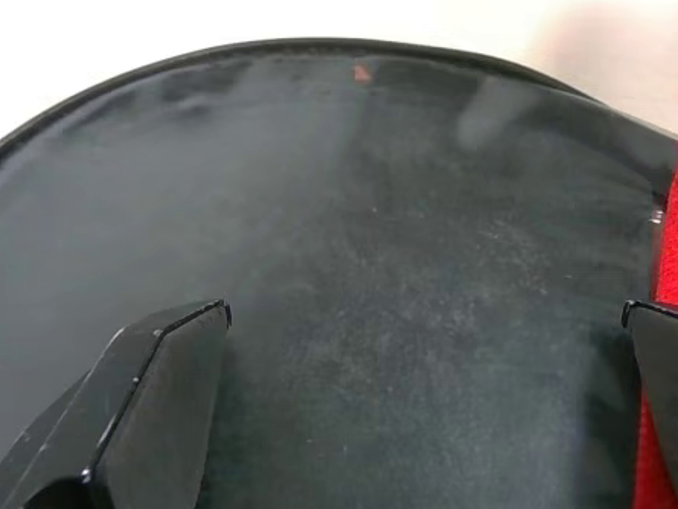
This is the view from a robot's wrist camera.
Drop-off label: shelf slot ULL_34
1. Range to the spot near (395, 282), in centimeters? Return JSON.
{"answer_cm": 11.4}
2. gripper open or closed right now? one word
Open
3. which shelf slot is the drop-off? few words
Shelf slot ULL_34
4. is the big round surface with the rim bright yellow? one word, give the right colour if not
Black
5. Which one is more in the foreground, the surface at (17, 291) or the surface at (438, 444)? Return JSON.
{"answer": "surface at (438, 444)"}
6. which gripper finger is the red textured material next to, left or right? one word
Right
